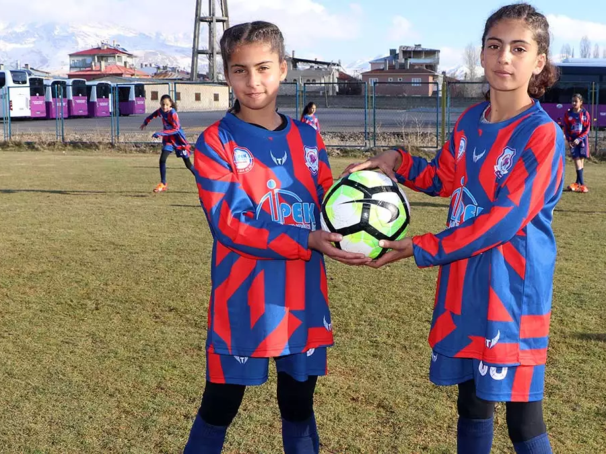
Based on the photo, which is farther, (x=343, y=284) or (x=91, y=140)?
(x=91, y=140)

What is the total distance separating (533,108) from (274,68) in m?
0.94

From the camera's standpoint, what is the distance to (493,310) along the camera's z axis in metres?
2.55

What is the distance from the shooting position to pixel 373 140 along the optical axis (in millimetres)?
24205

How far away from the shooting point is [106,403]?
4157 millimetres

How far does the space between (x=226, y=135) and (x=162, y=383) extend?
2.23m

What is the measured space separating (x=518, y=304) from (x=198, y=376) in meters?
2.53

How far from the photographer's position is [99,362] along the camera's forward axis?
4.79 m

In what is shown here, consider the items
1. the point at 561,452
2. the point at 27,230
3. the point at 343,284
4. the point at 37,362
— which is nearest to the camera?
the point at 561,452

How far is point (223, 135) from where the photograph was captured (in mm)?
2713

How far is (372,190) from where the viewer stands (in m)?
2.84

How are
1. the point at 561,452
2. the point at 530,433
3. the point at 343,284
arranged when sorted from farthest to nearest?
the point at 343,284 → the point at 561,452 → the point at 530,433

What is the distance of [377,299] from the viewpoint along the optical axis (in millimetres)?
6333

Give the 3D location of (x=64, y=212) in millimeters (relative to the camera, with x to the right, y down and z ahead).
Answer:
(-3548, -220, 11070)

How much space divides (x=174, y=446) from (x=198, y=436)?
0.96m

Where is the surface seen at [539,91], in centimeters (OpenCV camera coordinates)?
(88, -50, 279)

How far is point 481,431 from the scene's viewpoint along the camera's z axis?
9.17 ft

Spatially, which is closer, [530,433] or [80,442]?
[530,433]

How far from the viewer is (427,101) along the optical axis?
46014 mm

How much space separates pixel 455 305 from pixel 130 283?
15.5 feet

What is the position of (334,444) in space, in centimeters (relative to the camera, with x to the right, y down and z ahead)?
(16, 108, 371)

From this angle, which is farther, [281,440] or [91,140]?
[91,140]

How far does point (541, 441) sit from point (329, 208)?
43.8 inches
